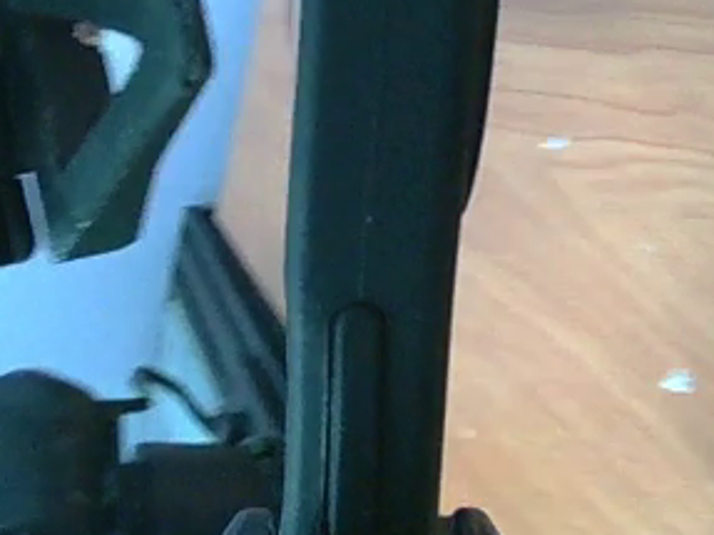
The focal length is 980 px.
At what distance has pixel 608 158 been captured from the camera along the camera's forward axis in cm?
24.8

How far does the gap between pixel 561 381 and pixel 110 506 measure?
0.630 ft

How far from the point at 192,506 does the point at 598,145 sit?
0.224 meters

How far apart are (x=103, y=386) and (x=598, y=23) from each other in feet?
1.833

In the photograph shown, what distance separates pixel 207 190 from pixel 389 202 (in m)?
0.646

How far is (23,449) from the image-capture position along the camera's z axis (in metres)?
0.359

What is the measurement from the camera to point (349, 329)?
0.064 meters

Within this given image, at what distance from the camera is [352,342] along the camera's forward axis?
0.064m

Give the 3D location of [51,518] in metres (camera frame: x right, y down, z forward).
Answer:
(-0.107, 0.088, 0.344)

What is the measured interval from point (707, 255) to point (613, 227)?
34mm

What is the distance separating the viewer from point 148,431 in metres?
0.689

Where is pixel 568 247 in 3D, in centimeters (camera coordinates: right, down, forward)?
(5.6, -0.6, 26.1)

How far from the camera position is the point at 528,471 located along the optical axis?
26.8cm

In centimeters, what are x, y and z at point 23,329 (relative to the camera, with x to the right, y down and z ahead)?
(-23.8, 4.4, 69.4)

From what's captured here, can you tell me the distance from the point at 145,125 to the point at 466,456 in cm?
17.6

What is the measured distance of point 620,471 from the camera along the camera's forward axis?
23.3cm

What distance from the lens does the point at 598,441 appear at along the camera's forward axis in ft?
0.794

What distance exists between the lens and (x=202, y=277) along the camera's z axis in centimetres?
61.2
